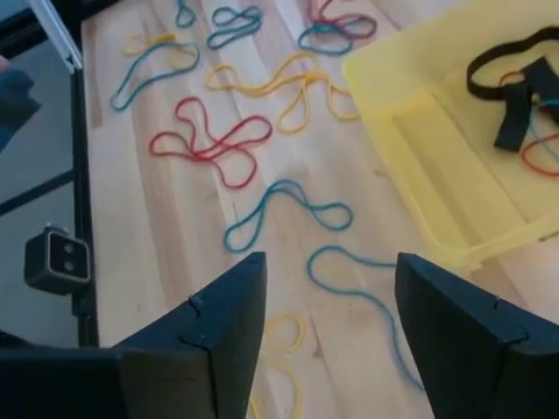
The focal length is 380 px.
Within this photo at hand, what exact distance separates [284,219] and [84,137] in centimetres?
29.1

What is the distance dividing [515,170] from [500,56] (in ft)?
0.385

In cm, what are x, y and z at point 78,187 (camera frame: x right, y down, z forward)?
(-22.4, -2.4, 43.6)

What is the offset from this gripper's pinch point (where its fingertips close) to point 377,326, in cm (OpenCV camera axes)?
(5.5, 6.7, 16.3)

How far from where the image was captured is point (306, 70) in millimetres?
400

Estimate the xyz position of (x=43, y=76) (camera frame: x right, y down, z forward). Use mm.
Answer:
(-337, -191, 558)

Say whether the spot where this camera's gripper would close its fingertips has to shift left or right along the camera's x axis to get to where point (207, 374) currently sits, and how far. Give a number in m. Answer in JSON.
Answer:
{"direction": "left", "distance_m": 0.028}

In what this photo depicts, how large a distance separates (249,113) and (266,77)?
49 millimetres

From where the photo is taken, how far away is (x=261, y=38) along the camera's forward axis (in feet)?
1.457

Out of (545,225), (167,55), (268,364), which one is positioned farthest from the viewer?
(167,55)

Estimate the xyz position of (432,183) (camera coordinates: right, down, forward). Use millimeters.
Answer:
(126, -21, 303)

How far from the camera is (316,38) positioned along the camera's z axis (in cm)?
41.6

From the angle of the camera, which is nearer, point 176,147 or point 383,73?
point 383,73

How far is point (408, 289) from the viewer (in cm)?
9.5

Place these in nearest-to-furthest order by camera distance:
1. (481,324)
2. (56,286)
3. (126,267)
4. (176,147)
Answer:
(481,324) < (56,286) < (126,267) < (176,147)

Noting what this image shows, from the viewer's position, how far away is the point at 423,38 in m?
0.303

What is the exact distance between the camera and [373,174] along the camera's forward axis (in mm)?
324

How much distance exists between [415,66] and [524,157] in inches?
4.66

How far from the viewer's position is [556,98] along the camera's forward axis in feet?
0.890

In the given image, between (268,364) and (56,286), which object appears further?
(56,286)

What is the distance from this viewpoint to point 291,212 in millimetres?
335

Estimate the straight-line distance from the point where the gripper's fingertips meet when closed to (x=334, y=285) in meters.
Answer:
0.193

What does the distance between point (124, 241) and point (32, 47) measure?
1.412ft

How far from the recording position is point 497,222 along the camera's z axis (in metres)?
0.273

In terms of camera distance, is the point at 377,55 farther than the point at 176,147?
No

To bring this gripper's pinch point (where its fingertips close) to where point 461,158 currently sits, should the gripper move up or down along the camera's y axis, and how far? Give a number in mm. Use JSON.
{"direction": "up", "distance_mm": 60}

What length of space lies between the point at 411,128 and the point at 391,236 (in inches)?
4.09
